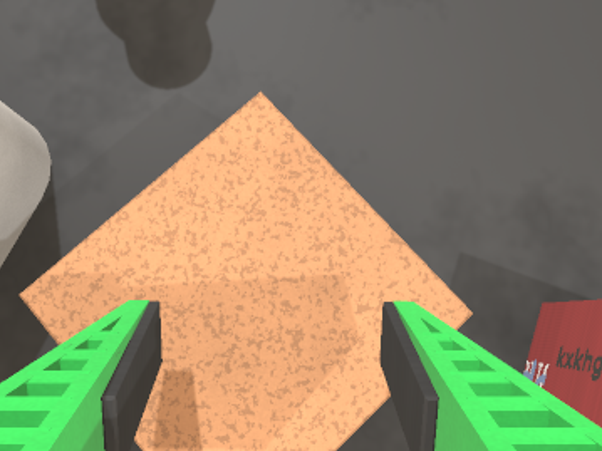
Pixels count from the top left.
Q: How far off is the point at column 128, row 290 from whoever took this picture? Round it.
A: 0.15 metres
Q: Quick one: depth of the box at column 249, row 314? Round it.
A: 0.15 metres
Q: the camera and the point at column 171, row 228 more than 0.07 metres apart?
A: yes
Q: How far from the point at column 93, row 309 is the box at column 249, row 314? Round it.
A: 0.04 metres
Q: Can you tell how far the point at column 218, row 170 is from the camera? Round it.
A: 0.15 metres
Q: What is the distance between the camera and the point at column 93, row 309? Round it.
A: 0.15 metres
